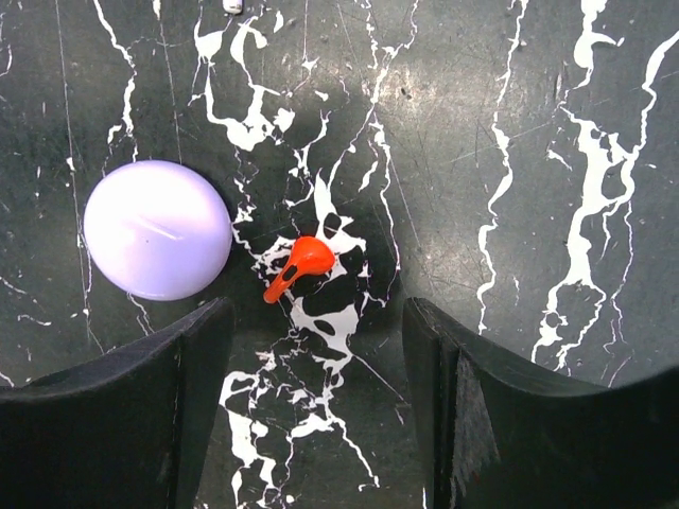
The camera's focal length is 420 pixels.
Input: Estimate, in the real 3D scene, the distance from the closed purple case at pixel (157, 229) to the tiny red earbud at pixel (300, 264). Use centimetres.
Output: ~4.9 centimetres
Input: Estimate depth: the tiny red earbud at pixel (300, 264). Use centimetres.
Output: About 15.0 centimetres.
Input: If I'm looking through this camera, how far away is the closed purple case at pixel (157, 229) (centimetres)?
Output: That's 13.6 centimetres.
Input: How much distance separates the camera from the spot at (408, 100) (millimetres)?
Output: Around 145 millimetres.
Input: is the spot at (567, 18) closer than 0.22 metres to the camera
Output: Yes
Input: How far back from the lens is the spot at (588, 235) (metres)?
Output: Approximately 0.161 metres.
